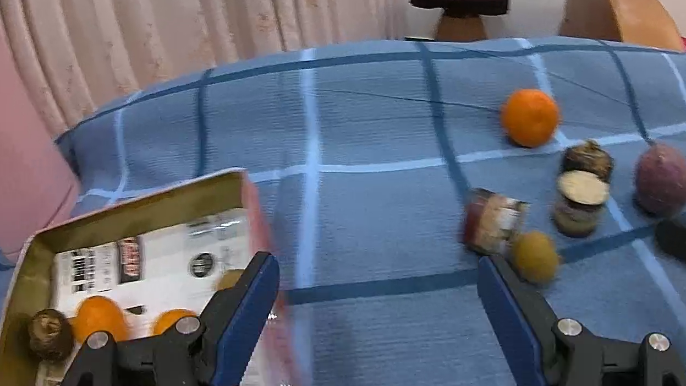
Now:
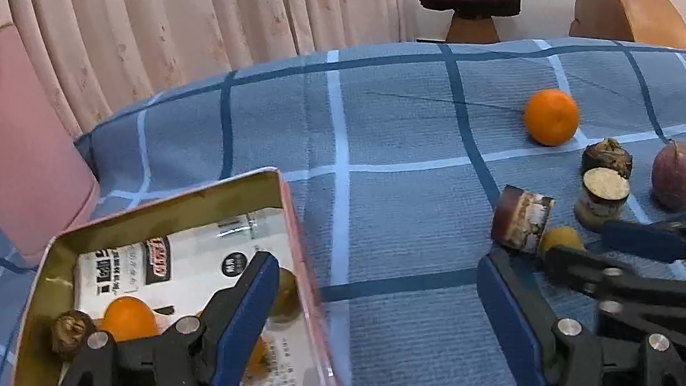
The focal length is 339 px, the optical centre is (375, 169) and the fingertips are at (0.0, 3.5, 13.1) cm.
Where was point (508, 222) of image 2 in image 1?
[477, 226]
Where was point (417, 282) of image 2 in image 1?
[384, 287]
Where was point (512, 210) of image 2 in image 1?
[481, 214]
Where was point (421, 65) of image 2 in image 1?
[398, 63]
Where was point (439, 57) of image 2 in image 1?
[416, 55]
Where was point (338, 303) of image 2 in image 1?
[302, 306]
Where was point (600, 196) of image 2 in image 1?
[576, 201]
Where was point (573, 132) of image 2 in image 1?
[553, 133]
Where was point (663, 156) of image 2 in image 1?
[645, 159]
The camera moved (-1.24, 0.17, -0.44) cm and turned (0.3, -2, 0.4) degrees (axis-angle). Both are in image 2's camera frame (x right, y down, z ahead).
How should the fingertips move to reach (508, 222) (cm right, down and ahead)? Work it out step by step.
Match in image 1: (477, 226)
Lens distortion: too large to triangulate
Depth by eye ~ 17.3 cm
Right of the camera ~ 7.3 cm
Down from the camera ~ 2.9 cm
Offset = (right, down, depth) - fingertips = (7.3, 2.9, 17.3) - (0.0, 3.5, 13.1) = (7.3, -0.6, 4.2) cm
Is that point where the fingertips would close? no
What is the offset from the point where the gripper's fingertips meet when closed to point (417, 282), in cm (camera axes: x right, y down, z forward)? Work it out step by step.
Match in image 1: (384, 287)
Lens distortion: too large to triangulate
Depth by eye ~ 17.9 cm
Right of the camera ~ 2.3 cm
Down from the camera ~ 6.3 cm
Offset = (right, down, depth) - fingertips = (2.3, 6.3, 17.9) - (0.0, 3.5, 13.1) = (2.3, 2.8, 4.8) cm
Is that point where the fingertips would close? no
